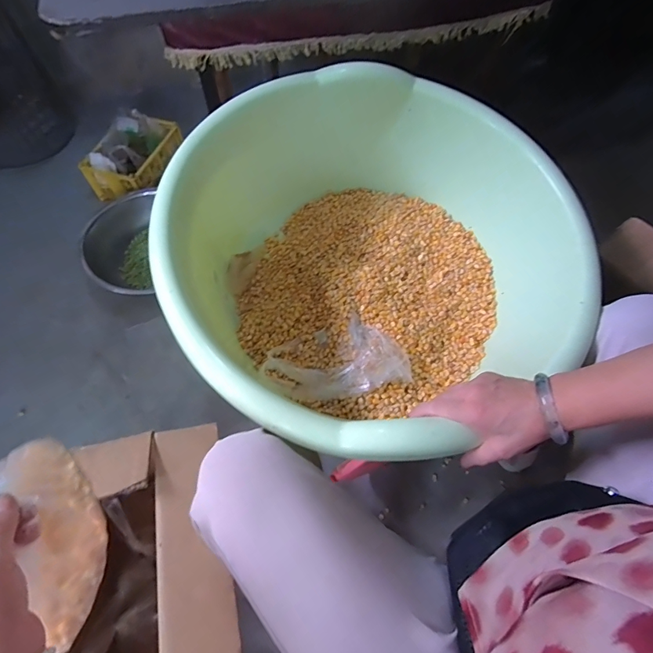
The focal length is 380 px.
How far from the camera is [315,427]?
15.59 inches

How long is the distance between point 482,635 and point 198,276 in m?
0.477

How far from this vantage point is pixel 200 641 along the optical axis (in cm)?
43.4

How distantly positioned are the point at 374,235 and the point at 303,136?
23.5 cm

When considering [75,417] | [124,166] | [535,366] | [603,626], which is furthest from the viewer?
[124,166]

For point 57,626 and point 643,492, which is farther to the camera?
point 643,492

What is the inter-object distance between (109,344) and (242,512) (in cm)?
76.5

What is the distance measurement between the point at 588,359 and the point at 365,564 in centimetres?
36.5

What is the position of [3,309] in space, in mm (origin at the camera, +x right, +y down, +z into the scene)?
(-871, -45, 1037)

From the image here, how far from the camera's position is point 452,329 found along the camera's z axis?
66.6 cm

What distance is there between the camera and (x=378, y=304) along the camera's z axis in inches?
25.36

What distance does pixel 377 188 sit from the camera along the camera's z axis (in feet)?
2.538

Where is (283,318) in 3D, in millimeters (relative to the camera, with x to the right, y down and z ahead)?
(-69, -13, 618)

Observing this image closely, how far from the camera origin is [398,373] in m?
0.576

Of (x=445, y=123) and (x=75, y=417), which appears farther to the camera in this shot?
(x=75, y=417)

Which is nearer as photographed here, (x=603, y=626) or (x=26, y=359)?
(x=603, y=626)

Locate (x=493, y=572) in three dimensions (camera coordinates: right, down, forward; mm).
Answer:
(134, 196, 308)

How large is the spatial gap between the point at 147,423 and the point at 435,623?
71.7cm

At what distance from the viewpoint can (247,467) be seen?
0.376 m

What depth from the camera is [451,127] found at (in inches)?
24.76

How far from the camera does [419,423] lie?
0.394 metres

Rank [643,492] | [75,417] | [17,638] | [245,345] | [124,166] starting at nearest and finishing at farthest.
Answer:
[17,638]
[643,492]
[245,345]
[75,417]
[124,166]

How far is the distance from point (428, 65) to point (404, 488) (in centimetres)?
85.7
